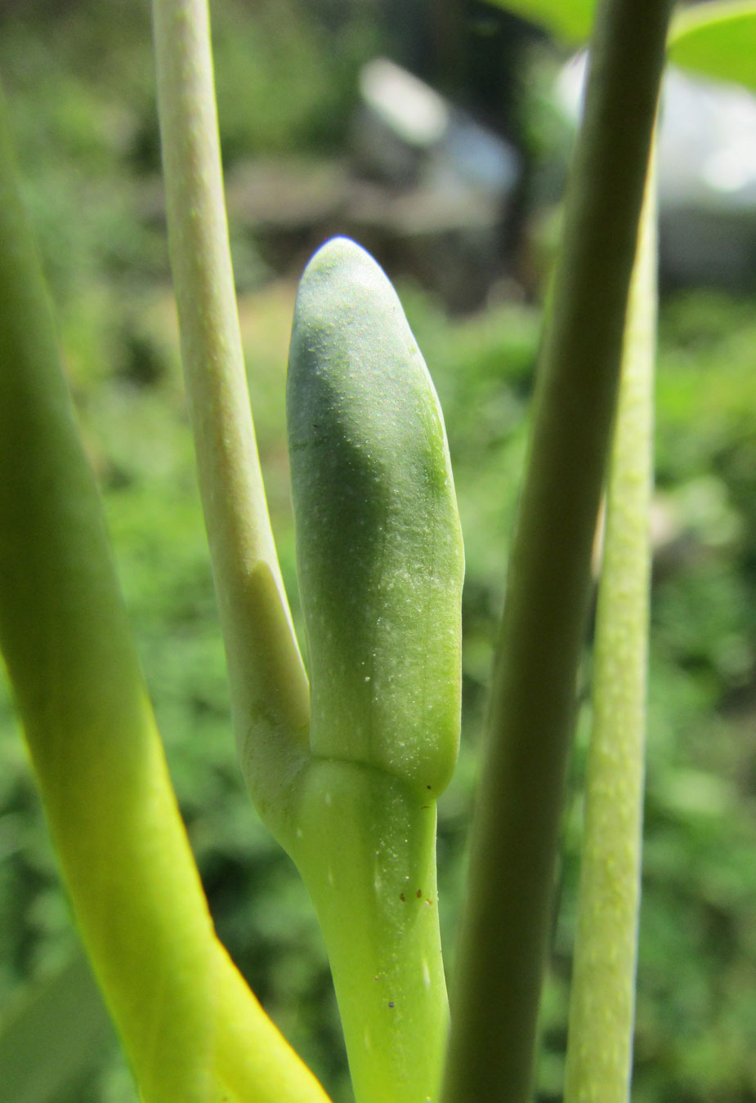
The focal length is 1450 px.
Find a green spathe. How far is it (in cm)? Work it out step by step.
Location: (375, 525)
Opposite edges: (340, 238), (415, 790)
Span in pixels = sqrt((415 - 340)^2 + (790 - 238)^2) = 557 px
Actual span: about 4.4 cm
Distance = focal length * actual span / span in pixels = 1450 * 4.4 / 557 = 11.5 cm
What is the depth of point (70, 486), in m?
0.114
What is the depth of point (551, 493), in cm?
11.2
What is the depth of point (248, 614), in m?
0.115
